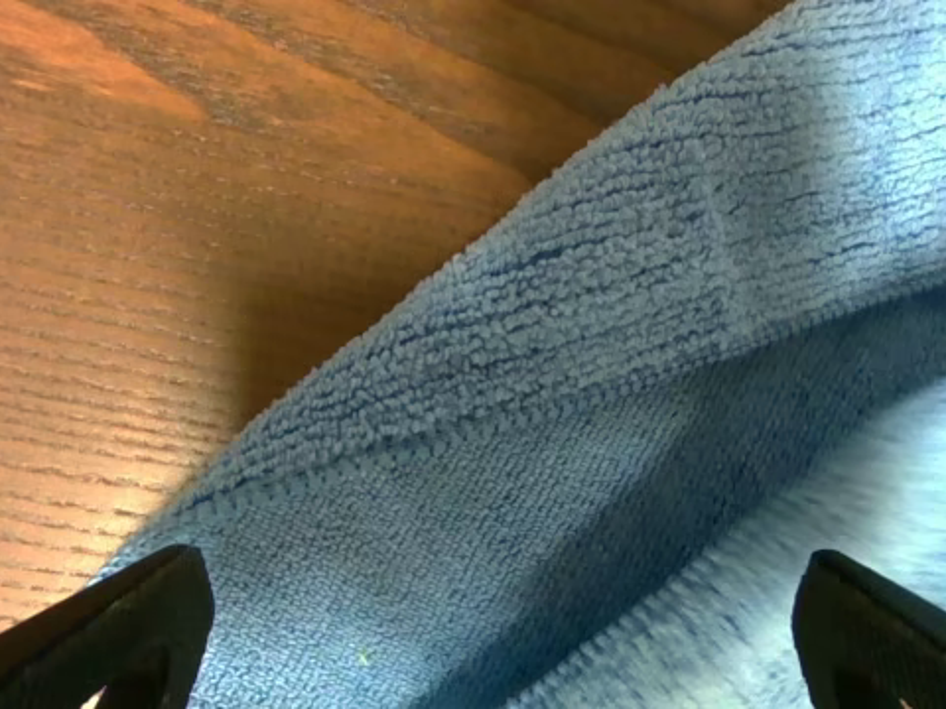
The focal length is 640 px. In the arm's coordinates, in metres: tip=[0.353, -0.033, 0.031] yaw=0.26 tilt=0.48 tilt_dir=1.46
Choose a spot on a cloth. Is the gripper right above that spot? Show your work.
Cloth: at (761, 355)
Spot straight below the gripper: (461, 522)
Gap right in the picture: about 0.063 m
Gap up in the picture: about 0.034 m
Picture right, in the arm's axes = (cos(yaw), sin(yaw)) = (cos(0.26), sin(0.26)) = (0.966, 0.257)
Picture up, in the arm's axes = (-sin(yaw), cos(yaw)) = (-0.257, 0.966)
Move = gap right * picture right + gap up * picture up = 0.063 * (0.966, 0.257) + 0.034 * (-0.257, 0.966) = (0.052, 0.049) m
Goal = tip + move = (0.353, -0.033) + (0.052, 0.049) = (0.405, 0.016) m
Length of the move = sqrt(0.052^2 + 0.049^2) = 0.071 m
Lined up (within 0.02 m)? 0.071 >= 0.02, so no
